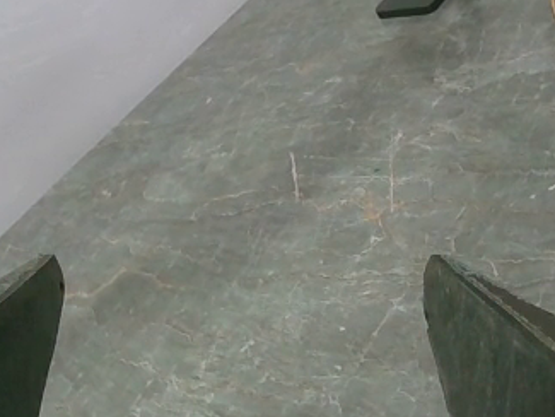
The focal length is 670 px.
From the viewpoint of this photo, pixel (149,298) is 0.525 m away.
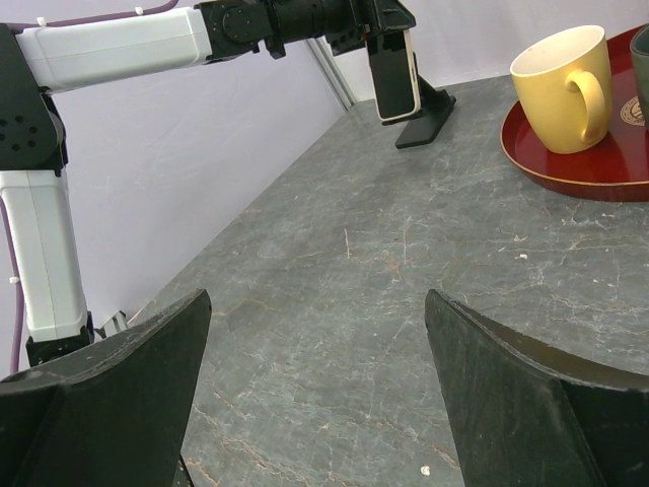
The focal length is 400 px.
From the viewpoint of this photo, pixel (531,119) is 0.415 m away.
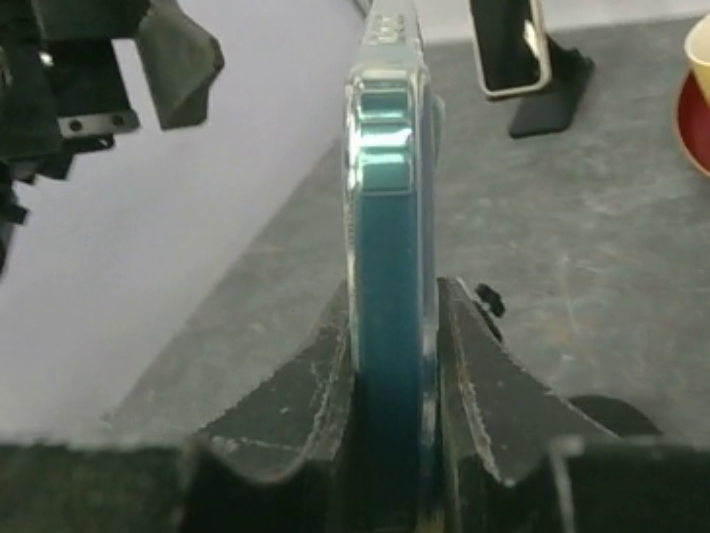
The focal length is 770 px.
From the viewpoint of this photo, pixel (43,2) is 0.352 m away.
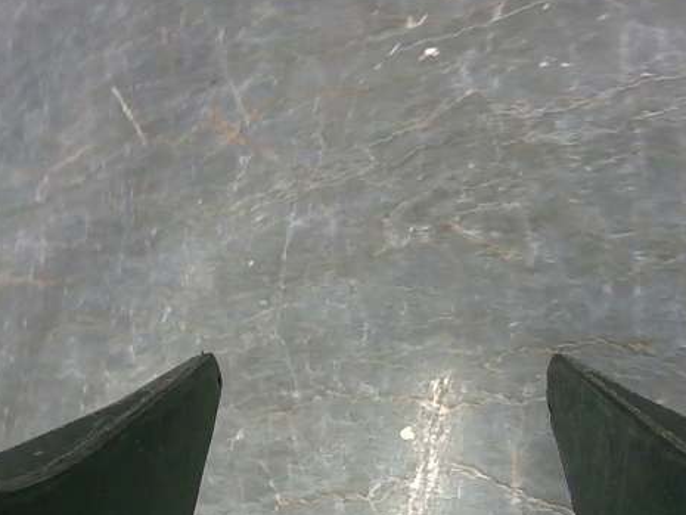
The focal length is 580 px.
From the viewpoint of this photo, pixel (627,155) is 0.252 m away.
